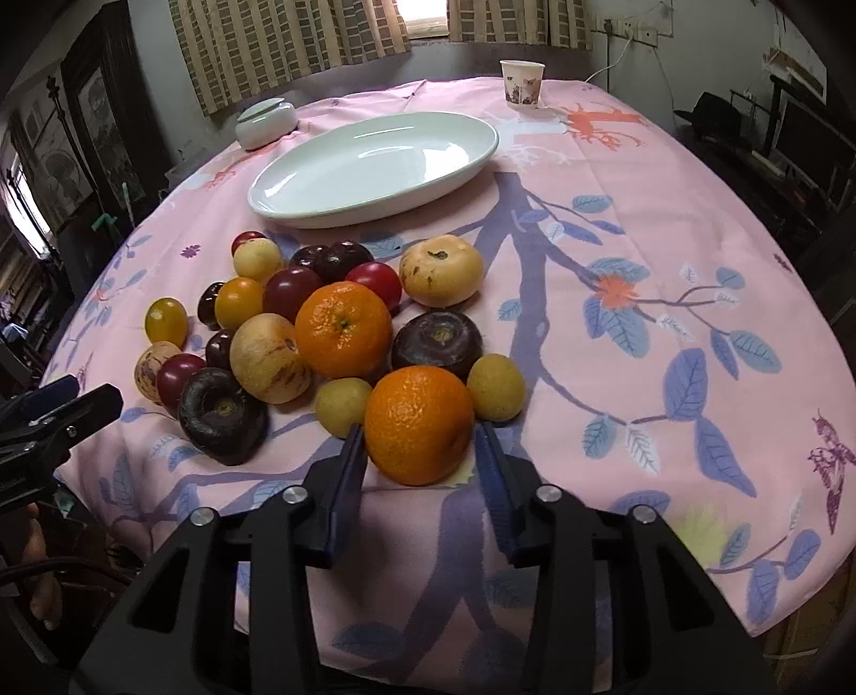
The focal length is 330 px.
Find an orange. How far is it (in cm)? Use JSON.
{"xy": [420, 418], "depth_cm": 10.5}
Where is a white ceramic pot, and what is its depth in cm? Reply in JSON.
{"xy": [268, 119], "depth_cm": 48.0}
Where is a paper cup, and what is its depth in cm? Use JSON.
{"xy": [521, 76], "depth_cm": 35.9}
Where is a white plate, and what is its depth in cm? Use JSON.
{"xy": [388, 165], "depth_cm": 30.4}
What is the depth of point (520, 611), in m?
0.08
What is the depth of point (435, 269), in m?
0.16
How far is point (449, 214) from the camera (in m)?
0.24
